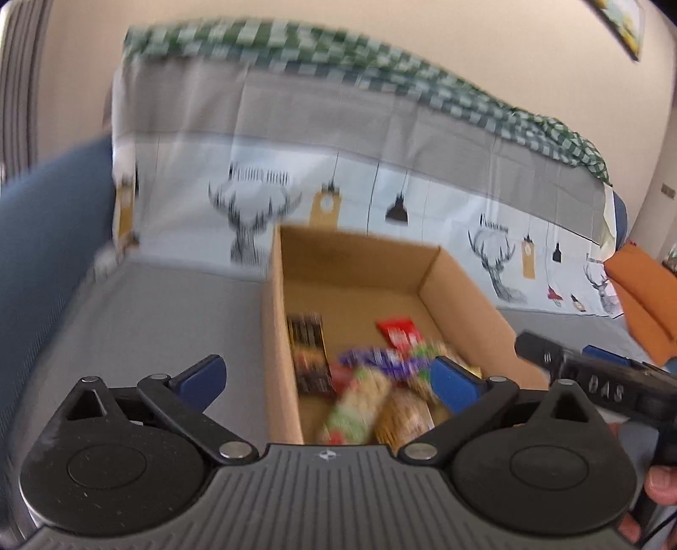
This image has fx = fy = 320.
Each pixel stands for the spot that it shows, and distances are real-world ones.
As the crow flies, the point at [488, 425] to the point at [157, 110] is 687 millimetres.
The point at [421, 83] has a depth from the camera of 587 millimetres.
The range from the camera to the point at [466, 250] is 731 millimetres.
